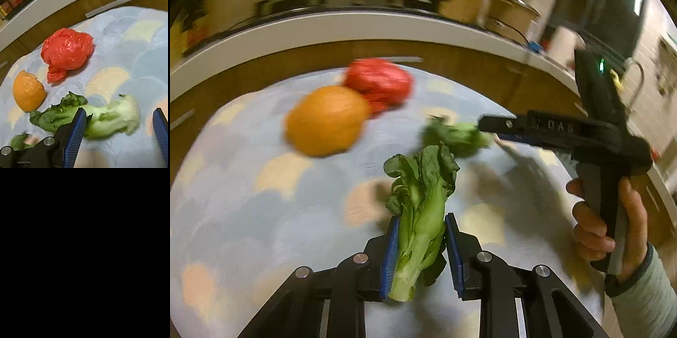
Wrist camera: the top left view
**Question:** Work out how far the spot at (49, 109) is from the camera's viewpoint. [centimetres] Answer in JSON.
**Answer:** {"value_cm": 16.2}

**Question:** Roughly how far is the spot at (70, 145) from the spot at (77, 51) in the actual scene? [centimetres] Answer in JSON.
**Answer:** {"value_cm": 14.6}

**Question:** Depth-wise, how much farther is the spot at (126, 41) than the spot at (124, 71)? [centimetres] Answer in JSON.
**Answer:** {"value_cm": 2.6}

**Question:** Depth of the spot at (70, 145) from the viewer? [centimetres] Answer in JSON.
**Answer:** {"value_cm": 8.3}

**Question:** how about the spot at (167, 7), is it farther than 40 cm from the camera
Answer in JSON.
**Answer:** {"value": false}

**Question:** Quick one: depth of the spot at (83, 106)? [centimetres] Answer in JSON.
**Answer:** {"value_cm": 14.6}

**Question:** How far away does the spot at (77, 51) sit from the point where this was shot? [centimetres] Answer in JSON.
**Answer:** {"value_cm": 20.6}

